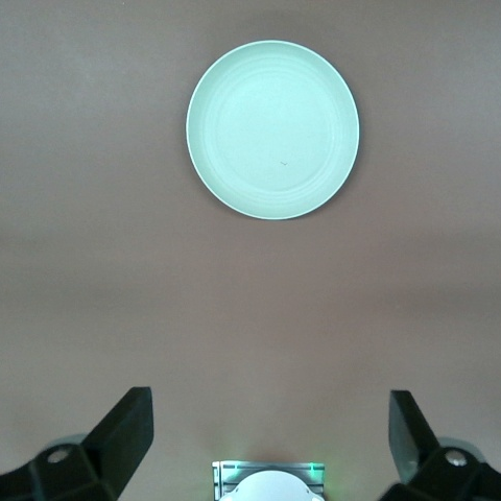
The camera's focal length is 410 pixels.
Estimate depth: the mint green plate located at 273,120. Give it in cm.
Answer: 54.4 cm
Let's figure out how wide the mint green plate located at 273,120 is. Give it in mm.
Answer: 227 mm
